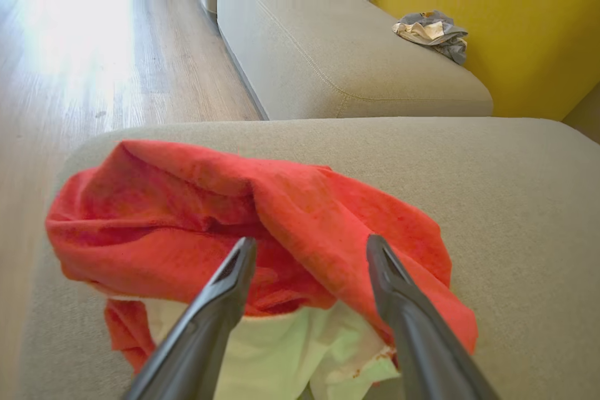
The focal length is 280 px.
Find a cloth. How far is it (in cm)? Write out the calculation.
Location: (428, 28)
Edge pixels: (404, 16), (466, 45)
Span in pixels = sqrt((466 - 404)^2 + (45 - 16)^2) = 68 px
True span: about 18.7 cm
Depth = focal length * true span / span in pixels = 280 * 18.7 / 68 = 77.0 cm
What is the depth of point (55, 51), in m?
1.042
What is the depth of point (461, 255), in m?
0.285
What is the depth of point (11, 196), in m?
0.614
